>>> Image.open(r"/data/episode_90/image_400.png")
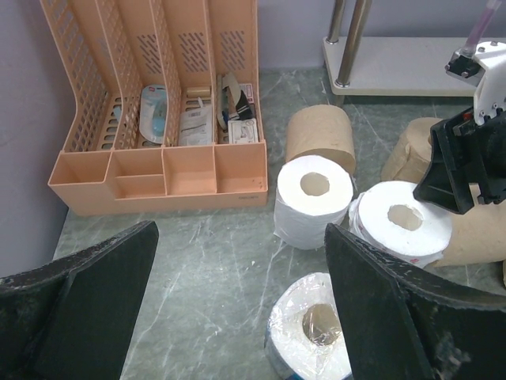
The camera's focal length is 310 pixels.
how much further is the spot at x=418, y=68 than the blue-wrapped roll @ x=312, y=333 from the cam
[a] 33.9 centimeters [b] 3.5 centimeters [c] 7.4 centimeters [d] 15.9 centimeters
[a]
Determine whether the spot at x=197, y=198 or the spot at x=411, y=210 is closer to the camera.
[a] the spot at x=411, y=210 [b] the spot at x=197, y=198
[a]
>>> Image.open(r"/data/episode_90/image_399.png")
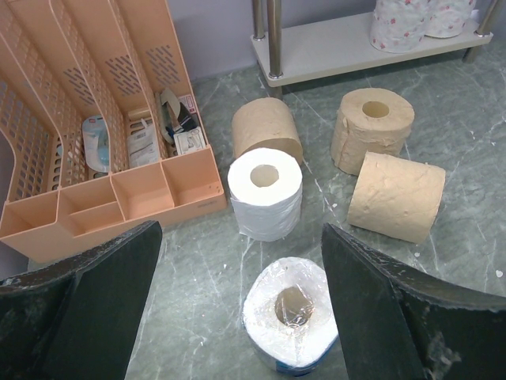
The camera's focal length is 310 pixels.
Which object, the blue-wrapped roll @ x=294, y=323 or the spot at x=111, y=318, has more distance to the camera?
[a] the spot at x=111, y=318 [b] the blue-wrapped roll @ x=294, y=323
[b]
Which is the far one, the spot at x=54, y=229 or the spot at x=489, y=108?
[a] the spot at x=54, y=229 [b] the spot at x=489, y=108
[b]
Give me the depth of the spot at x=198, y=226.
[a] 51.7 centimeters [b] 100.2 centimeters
[a]
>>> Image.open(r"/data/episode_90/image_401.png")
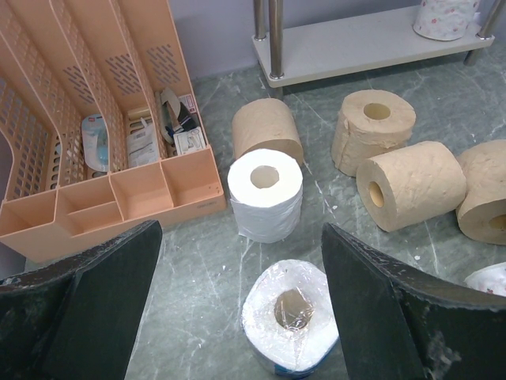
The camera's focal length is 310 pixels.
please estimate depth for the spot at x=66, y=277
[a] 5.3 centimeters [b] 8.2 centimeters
[b]
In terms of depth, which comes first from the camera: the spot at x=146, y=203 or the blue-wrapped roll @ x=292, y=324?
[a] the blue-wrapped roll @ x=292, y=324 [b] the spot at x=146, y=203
[a]
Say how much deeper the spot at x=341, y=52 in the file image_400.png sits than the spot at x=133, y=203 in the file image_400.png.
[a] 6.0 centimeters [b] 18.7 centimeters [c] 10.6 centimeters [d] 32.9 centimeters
[b]
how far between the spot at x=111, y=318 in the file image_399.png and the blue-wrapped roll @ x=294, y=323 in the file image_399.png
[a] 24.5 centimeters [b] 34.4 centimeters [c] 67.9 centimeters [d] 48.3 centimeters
[a]
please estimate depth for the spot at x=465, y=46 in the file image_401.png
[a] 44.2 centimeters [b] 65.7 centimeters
[b]
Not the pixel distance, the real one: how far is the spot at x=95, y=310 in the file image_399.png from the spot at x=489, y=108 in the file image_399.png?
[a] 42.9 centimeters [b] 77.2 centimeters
[b]
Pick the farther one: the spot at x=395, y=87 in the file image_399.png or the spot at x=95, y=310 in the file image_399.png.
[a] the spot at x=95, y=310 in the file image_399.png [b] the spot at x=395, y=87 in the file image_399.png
[b]
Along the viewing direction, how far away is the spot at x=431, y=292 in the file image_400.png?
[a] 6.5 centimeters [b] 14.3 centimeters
[a]
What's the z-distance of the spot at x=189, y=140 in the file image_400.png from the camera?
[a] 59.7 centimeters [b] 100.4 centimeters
[a]
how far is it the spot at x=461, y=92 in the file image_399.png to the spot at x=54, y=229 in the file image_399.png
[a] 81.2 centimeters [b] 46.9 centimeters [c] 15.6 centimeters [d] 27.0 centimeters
[a]
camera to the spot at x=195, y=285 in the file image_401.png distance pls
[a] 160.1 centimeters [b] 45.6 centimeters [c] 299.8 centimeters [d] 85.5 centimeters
[b]
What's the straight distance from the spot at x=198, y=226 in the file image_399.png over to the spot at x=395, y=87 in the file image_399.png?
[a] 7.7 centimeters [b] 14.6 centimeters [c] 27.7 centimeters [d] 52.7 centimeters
[d]
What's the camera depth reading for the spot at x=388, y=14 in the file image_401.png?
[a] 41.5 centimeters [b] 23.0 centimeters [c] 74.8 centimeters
[c]
